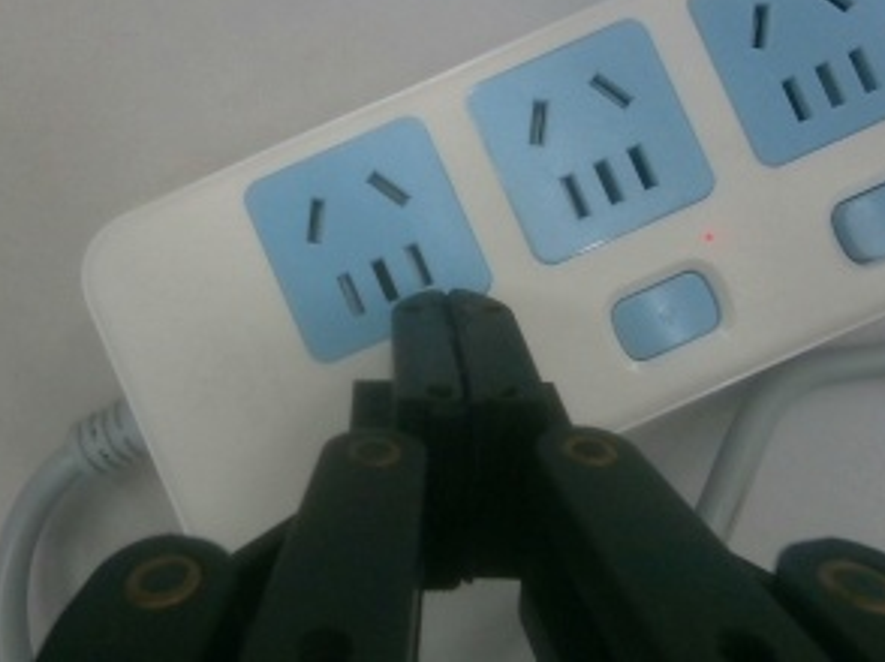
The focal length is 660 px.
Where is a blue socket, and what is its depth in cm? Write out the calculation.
Location: (359, 236)
Edge pixels: (278, 278), (455, 200)
Apparent size = √((455 - 278)² + (278 - 200)²) = 193 px
Actual size ≈ 3.3 cm
Depth = focal length · actual size / apparent size = 660 · 3.3 / 193 = 11.3 cm
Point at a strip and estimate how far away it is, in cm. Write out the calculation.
Location: (203, 263)
Edge pixels: (493, 53), (653, 417)
Apparent size = √((653 - 493)² + (417 - 53)²) = 398 px
Actual size ≈ 6.9 cm
Depth = focal length · actual size / apparent size = 660 · 6.9 / 398 = 11.4 cm
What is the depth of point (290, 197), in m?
0.114
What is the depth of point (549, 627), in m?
0.069
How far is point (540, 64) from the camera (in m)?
0.113
